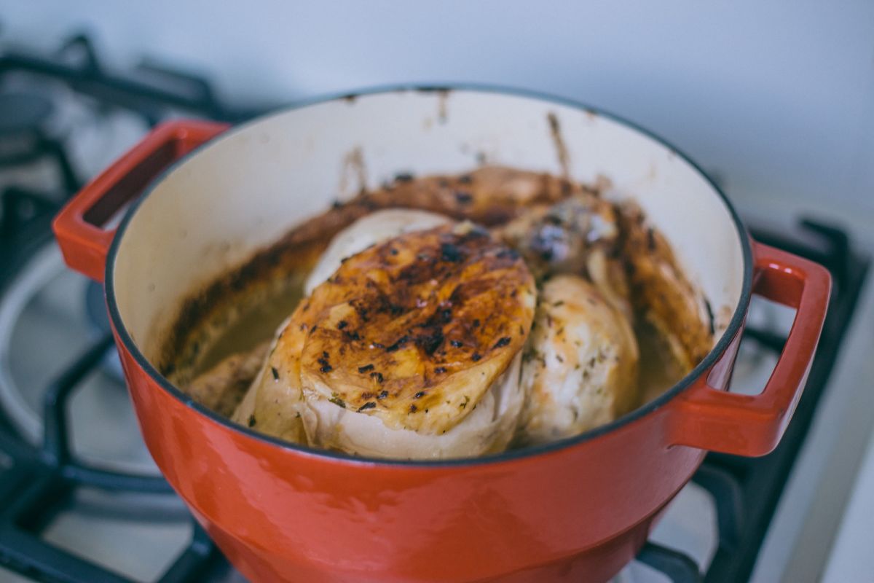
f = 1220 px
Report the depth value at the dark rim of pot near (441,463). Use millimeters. 415 mm
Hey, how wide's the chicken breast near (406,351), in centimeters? 9.4 cm
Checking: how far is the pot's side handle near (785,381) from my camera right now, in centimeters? 44.4 cm
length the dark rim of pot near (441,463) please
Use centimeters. 23.3 cm
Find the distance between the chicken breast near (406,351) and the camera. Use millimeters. 503 mm
